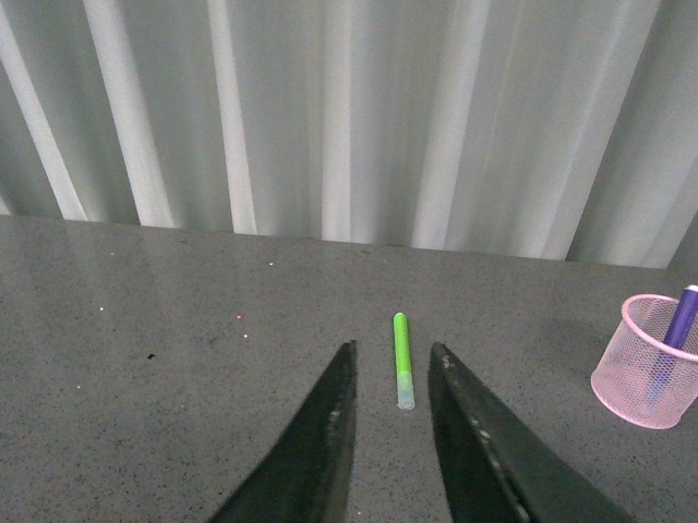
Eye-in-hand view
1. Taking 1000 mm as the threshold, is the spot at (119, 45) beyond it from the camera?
No
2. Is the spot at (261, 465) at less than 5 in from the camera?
Yes
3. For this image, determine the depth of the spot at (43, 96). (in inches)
23 in
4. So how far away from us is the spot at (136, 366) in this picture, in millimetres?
446 mm
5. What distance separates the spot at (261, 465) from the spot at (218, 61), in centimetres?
59 cm
